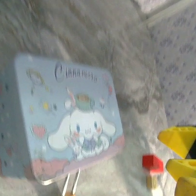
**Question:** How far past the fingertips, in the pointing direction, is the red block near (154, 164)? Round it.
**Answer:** The red block near (154, 164): 31 cm.

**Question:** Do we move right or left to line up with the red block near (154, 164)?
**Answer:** Should be right.

